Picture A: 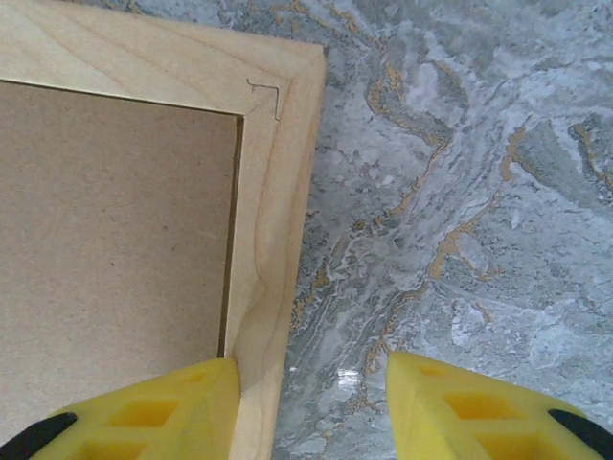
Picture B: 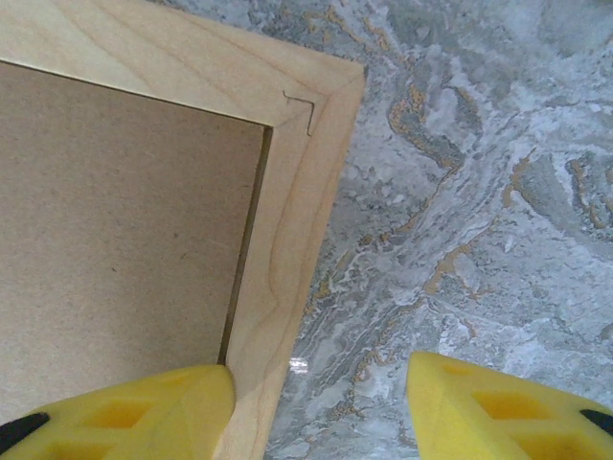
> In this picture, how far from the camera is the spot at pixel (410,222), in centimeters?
10.0 cm
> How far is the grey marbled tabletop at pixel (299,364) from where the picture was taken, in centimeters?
11.1 cm
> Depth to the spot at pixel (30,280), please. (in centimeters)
8.8 cm
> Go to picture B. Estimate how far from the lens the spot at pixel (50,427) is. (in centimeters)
6.1 cm
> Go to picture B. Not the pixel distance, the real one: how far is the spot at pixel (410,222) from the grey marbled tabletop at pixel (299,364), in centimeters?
5.2 cm
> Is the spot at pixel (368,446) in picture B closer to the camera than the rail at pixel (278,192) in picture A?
No
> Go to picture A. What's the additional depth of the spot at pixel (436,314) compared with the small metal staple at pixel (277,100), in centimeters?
2.8 cm
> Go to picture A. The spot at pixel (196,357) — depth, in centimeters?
10.0 cm
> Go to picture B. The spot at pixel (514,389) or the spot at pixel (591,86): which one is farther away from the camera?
The spot at pixel (591,86)
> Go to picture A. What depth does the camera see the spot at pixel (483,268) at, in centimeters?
10.6 cm
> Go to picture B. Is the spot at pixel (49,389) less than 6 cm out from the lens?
No
